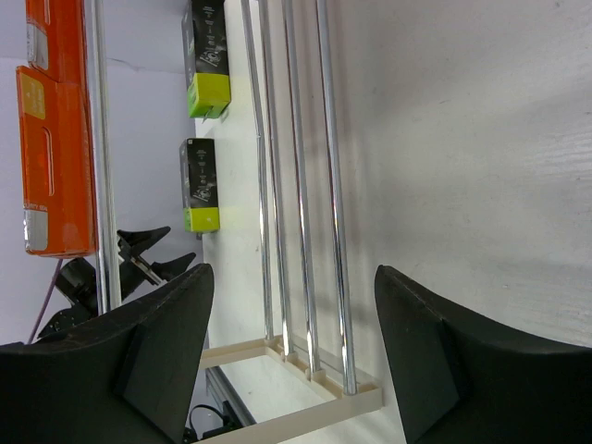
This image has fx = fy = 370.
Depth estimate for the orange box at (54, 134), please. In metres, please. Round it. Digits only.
0.20
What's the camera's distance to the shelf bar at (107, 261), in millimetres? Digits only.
209
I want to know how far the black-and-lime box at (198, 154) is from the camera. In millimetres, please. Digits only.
712
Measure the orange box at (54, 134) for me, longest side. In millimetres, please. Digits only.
98
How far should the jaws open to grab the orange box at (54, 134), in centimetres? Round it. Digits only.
3
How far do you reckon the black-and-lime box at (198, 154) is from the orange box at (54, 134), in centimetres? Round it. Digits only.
52
